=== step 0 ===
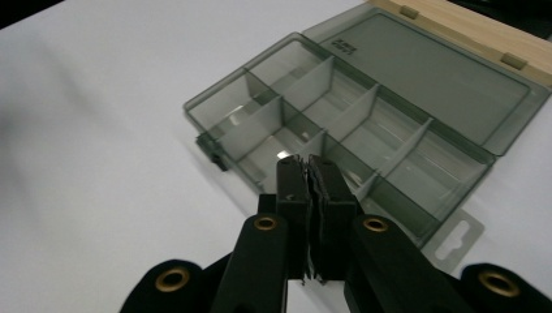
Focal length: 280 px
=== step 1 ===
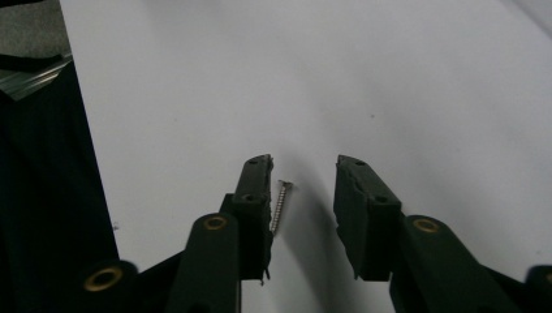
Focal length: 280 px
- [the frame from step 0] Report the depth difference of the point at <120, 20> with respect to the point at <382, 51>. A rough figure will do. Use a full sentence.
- How much farther the point at <120, 20> is than the point at <382, 51> from the camera: 0.08 metres.
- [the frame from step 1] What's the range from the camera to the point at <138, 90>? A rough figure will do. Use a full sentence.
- Looking through the camera, the point at <138, 90> is about 0.15 metres away.
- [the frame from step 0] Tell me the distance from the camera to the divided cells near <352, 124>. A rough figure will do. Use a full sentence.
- In camera coordinates, the divided cells near <352, 124> have a depth of 0.24 metres.
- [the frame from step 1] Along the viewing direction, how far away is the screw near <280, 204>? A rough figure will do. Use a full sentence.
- Relative to the camera, the screw near <280, 204> sits at a depth of 0.12 metres.
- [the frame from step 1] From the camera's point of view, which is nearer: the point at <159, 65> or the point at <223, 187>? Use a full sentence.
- Looking at the point at <159, 65> and the point at <223, 187>, what sits nearer the lens is the point at <223, 187>.
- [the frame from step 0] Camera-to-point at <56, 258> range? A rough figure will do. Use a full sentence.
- In camera coordinates, the point at <56, 258> has a depth of 0.22 metres.
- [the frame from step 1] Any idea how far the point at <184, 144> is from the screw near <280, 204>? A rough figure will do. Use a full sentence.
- The actual distance between the point at <184, 144> and the screw near <280, 204> is close to 0.06 metres.
